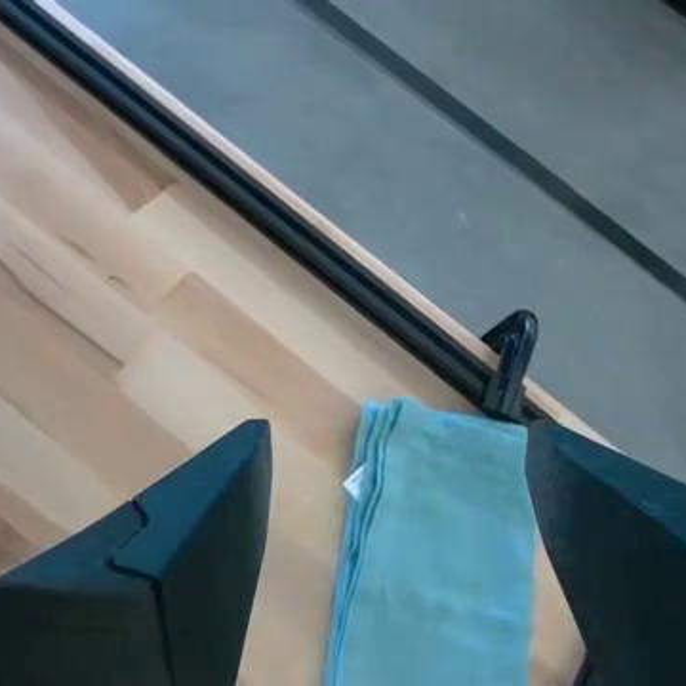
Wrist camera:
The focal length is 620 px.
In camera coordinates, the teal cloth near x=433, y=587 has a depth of 36 cm.
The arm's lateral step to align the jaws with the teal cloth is 3 cm right.
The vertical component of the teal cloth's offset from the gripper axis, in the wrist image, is 21 cm down.
